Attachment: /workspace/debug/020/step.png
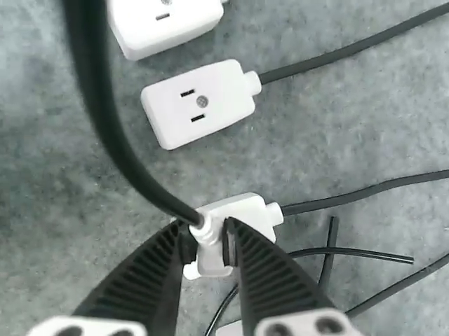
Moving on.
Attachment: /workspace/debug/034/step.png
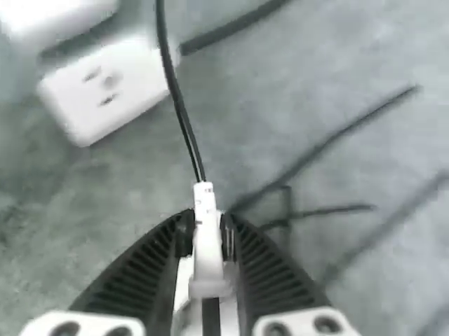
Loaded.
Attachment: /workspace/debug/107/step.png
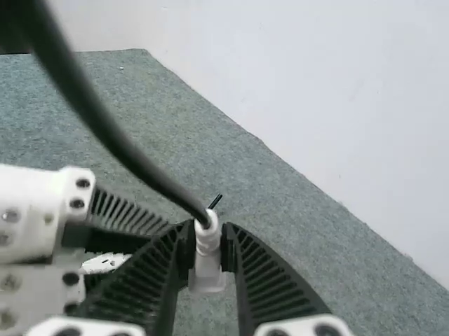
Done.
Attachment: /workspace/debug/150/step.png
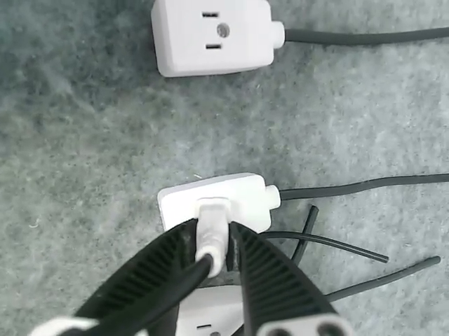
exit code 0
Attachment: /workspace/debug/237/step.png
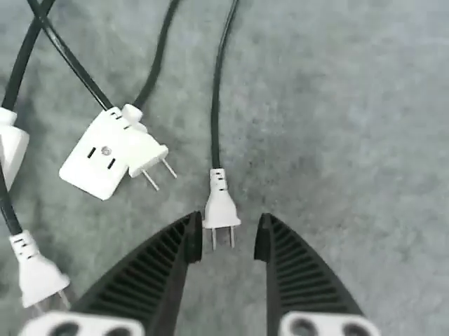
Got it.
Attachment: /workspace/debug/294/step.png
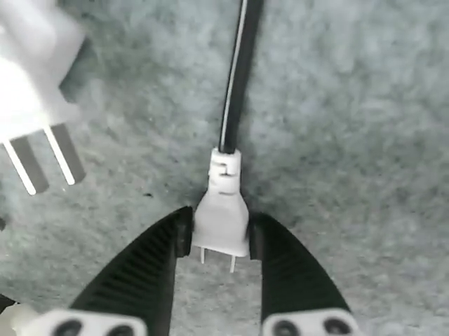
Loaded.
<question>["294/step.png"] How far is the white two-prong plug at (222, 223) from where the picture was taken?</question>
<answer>About 10.7 centimetres.</answer>
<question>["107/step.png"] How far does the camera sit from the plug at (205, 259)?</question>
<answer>12.6 centimetres or so.</answer>
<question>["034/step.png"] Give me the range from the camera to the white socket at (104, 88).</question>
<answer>Depth: 14.1 centimetres.</answer>
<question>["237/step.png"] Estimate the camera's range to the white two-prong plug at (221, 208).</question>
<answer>Depth: 20.5 centimetres.</answer>
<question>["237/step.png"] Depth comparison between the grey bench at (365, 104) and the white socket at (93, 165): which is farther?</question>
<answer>the grey bench</answer>
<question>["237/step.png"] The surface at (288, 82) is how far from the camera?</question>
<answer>It's 24.7 centimetres away.</answer>
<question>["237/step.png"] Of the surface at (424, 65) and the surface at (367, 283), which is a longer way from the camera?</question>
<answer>That would be the surface at (424, 65).</answer>
